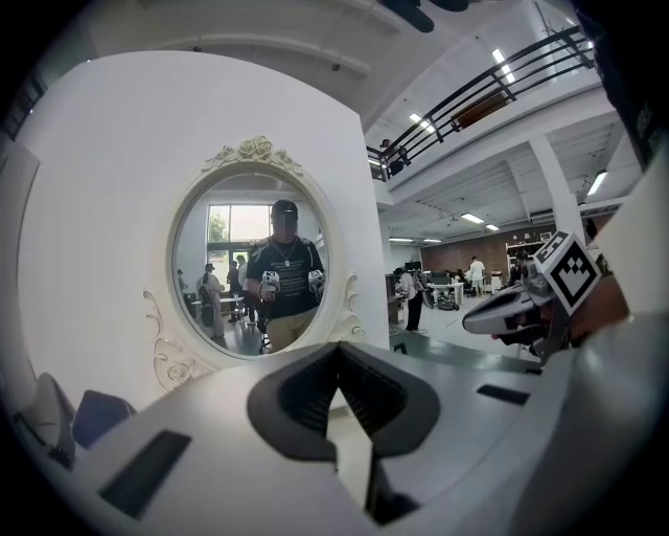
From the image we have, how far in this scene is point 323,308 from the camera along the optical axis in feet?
1.534

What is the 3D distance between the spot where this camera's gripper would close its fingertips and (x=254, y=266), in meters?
0.397

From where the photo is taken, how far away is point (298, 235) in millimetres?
469

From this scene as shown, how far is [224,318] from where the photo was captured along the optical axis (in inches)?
14.70

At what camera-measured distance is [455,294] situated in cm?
427.0

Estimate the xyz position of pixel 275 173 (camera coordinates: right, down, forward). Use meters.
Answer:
(-0.186, -0.292, 0.428)

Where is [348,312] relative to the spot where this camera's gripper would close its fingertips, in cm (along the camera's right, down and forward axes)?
(3.3, 8.9, 37.9)

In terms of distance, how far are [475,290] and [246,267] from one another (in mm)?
7076

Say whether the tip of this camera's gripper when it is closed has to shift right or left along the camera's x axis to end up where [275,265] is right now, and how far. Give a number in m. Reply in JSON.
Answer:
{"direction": "left", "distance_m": 0.183}

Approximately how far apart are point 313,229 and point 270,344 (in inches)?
14.70

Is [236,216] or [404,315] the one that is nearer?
[236,216]

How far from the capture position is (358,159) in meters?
0.598

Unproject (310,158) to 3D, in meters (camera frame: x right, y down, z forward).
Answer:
(-0.085, -0.378, 0.479)

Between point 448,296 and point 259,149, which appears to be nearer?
point 259,149

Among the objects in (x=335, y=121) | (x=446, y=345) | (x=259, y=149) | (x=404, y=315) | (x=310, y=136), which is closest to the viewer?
(x=259, y=149)

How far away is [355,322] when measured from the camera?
501 mm

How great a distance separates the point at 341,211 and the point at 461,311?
5.019 metres

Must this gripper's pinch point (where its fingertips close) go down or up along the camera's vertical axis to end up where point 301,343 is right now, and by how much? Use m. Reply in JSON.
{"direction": "down", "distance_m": 0.173}

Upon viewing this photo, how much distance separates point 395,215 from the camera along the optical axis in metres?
3.508

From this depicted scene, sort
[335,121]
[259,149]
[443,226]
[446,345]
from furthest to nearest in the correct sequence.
[443,226] > [446,345] > [335,121] > [259,149]

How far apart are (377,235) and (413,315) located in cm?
289.6

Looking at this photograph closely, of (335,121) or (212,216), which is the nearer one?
(212,216)

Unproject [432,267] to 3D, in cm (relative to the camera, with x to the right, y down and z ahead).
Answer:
(344.9, -1.2, 512.6)

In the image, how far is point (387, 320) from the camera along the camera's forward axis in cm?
61.2

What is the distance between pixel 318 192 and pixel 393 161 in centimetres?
316.9

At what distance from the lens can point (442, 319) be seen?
11.052 feet

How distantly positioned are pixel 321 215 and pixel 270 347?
43.0 cm
